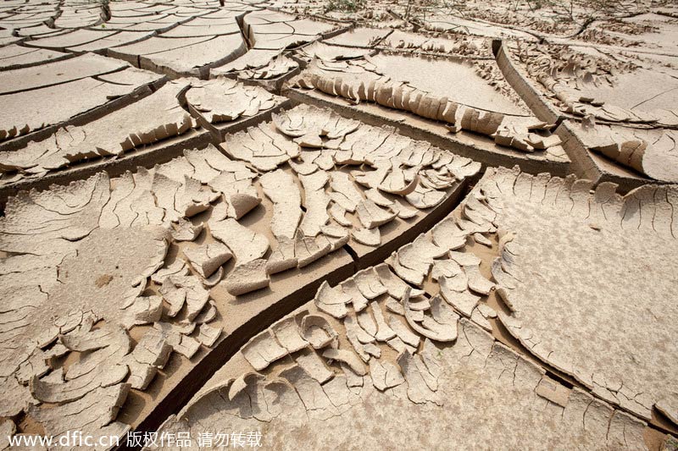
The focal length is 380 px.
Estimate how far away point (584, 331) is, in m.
0.57
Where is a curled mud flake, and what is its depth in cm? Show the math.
Position in the image: (86, 414)
Edge pixels: (39, 422), (121, 406)
Span in the image = √((121 − 39)² + (422 − 406)²) = 84 px
Real span ≈ 10.0 cm
Distance = focal length × real span ÷ span in the image = 380 × 10.0 ÷ 84 = 45.2 cm
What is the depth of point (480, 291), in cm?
61.9
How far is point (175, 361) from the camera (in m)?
0.51
